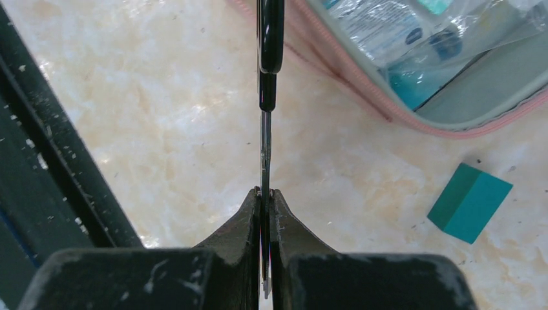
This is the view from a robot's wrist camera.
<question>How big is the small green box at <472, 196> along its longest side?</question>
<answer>49 mm.</answer>
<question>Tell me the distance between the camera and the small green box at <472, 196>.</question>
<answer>192 mm.</answer>
